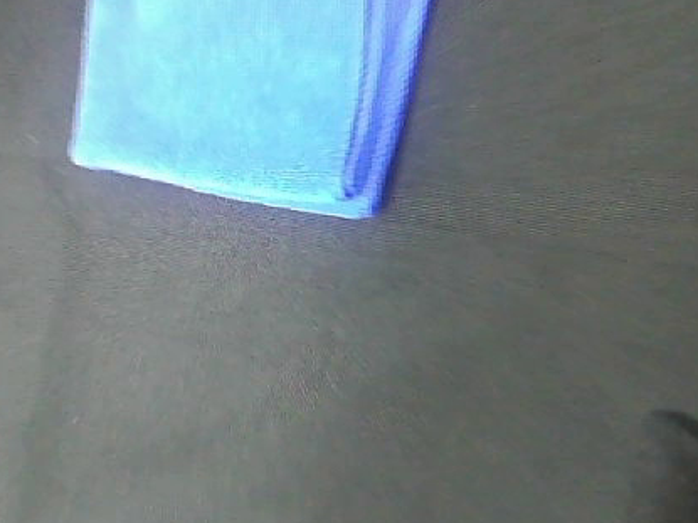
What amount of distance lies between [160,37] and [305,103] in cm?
8.9

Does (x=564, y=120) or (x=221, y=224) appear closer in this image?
(x=564, y=120)

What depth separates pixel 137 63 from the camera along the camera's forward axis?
40.7cm

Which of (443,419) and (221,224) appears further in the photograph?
(221,224)

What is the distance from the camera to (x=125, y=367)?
1.352 ft

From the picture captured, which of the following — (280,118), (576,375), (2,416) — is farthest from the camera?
(2,416)

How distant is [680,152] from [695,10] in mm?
51

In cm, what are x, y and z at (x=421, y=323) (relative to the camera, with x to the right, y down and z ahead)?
(3.0, 2.6, 35.0)

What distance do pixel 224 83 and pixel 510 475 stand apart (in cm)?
21.1

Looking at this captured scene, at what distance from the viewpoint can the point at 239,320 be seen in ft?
1.264

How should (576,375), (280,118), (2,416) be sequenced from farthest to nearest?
(2,416), (280,118), (576,375)

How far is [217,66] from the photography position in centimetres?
38.6

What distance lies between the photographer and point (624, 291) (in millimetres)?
320

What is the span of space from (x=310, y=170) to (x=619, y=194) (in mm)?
126

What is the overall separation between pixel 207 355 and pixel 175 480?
0.207 ft

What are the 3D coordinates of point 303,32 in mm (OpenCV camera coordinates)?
(-20, -99, 366)

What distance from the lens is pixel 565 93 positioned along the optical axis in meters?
0.330

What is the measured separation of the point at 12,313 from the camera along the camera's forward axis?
17.42 inches

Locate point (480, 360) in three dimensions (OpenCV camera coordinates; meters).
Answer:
(0.052, 0.040, 0.340)

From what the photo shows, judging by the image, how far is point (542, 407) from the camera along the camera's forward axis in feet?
1.086

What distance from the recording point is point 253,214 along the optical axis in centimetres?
38.3

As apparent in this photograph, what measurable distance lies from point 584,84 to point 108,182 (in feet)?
0.755

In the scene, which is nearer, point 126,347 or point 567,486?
point 567,486
